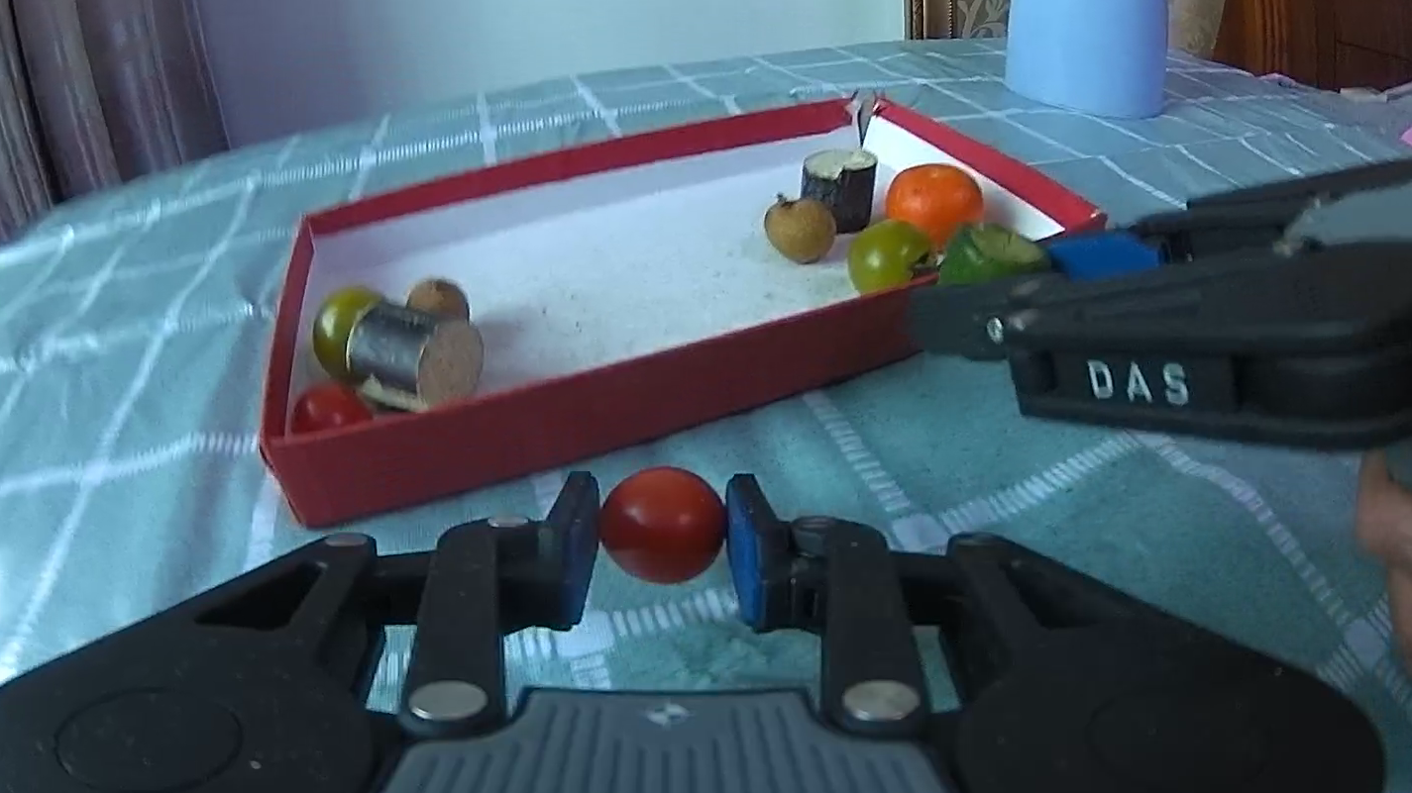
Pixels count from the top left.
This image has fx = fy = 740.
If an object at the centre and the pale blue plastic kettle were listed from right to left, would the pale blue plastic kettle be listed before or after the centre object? before
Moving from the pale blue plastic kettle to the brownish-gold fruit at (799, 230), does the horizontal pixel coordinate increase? no
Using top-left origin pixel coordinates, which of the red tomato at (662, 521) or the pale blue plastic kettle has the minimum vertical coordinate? the pale blue plastic kettle
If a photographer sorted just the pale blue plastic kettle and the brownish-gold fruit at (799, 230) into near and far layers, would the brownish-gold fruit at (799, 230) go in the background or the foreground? the foreground
